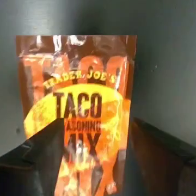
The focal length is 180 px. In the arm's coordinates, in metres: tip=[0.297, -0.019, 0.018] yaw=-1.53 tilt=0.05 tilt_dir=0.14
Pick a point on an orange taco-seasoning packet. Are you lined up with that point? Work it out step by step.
Orange taco-seasoning packet: pixel (77, 103)
Spot straight below the gripper: (100, 123)
Offset right in the image ≈ -0.015 m
Offset up in the image ≈ 0.013 m
Image right, in the arm's axes = (cos(yaw), sin(yaw)) = (cos(-1.53), sin(-1.53)) = (0.041, -0.999)
Image up, in the arm's axes = (-sin(yaw), cos(yaw)) = (0.999, 0.041)
Move = offset right × image right + offset up × image up = -0.015 × (0.041, -0.999) + 0.013 × (0.999, 0.041) = (0.012, 0.016) m
Goal = tip + move = (0.297, -0.019) + (0.012, 0.016) = (0.309, -0.003) m
Length of the move = √(0.012² + 0.016²) = 0.02000 m
Lined up (within 0.02 m)? 0.02000 ≥ 0.02, so no
